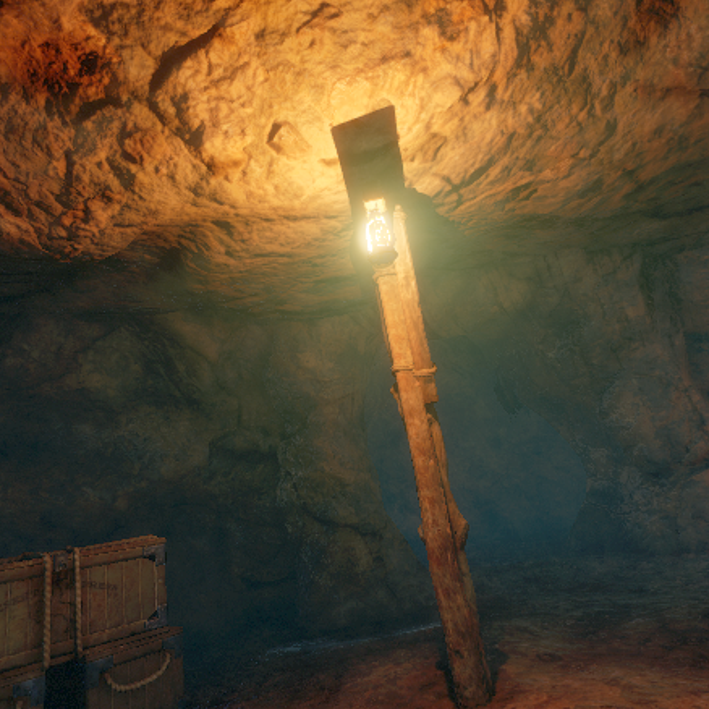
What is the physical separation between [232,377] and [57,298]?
3.11 meters

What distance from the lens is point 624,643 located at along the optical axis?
5316 mm

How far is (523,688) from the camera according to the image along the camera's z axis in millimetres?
4539

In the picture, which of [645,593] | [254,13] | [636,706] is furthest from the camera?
[645,593]

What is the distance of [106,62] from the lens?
3.52 meters

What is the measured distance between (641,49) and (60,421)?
953 cm

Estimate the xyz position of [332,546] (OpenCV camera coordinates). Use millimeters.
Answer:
(-366, 3069, 8458)

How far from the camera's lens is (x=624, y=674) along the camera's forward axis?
4.52 m

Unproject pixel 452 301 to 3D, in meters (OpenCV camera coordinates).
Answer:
(1.75, -0.97, 9.35)

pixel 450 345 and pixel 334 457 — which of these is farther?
pixel 450 345

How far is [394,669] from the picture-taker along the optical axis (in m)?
5.61

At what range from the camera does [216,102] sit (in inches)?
153

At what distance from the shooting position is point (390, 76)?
13.2 feet

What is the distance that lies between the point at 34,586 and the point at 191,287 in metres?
3.76

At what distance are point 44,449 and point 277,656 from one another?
5124 mm

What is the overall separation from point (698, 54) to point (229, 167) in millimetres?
4323

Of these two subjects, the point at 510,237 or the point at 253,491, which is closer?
the point at 510,237

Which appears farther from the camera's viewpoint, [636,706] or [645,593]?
[645,593]

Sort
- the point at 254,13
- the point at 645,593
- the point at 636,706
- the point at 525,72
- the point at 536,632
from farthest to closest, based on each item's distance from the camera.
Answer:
the point at 645,593 > the point at 536,632 > the point at 525,72 > the point at 636,706 > the point at 254,13

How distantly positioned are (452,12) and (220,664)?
779cm

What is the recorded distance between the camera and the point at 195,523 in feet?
31.2

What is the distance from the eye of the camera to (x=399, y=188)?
5201 millimetres

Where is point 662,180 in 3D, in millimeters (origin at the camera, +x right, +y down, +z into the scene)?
(3576, -2035, 6022)
